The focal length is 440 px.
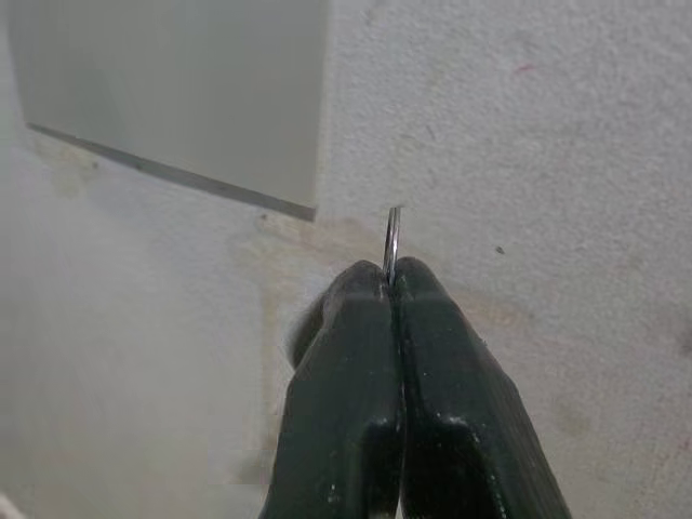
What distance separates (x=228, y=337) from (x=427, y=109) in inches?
8.06

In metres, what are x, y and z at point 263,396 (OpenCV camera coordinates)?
(-0.058, 0.099, 0.307)

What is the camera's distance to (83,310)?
0.40 m

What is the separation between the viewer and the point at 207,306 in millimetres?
306

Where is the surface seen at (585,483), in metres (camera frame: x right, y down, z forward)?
(0.113, 0.108, 0.207)

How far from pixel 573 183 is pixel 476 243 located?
0.05 metres

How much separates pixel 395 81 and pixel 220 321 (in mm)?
199

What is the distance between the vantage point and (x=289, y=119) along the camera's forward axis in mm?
221

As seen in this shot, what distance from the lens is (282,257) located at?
0.26 meters

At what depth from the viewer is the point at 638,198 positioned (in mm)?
159

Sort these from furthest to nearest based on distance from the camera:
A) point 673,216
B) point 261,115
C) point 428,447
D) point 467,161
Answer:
point 261,115 → point 467,161 → point 673,216 → point 428,447

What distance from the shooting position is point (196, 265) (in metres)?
0.30

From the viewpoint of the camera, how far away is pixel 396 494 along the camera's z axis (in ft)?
0.20

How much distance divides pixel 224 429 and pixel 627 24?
1.148 ft

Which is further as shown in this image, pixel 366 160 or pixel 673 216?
pixel 366 160

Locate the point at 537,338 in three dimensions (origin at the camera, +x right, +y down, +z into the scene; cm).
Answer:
(8.5, 3.7, 19.5)

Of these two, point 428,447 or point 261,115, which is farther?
point 261,115

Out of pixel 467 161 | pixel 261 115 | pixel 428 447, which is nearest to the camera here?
pixel 428 447

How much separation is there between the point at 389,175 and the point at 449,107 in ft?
0.13

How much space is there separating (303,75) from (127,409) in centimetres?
36.8

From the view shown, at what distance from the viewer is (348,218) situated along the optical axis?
224 millimetres

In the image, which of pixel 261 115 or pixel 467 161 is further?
pixel 261 115

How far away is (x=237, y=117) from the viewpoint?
0.772 ft
